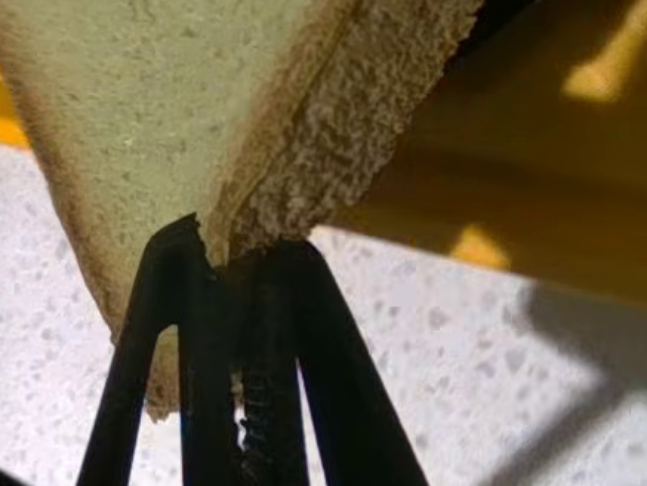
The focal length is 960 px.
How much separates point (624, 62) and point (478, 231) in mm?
31

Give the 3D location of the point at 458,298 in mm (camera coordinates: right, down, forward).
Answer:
(23, 10, 178)

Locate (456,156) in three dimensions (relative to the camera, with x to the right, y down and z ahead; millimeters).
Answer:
(21, -14, 168)

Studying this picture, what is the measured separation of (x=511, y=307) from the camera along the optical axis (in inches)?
6.77

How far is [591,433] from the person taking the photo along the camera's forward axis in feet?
0.56

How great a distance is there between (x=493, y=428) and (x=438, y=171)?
0.158ft

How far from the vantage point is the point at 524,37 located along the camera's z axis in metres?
0.16

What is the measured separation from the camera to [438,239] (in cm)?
16.0

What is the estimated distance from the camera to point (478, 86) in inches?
6.44

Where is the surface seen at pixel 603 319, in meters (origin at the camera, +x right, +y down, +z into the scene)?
(0.044, 0.012, 0.164)

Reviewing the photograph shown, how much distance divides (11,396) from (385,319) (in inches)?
5.14

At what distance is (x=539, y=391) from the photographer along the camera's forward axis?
0.17 m

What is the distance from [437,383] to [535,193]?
43 millimetres

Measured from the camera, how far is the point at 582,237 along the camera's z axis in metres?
0.15

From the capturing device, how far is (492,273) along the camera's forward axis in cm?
17.3

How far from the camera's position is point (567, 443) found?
0.566ft
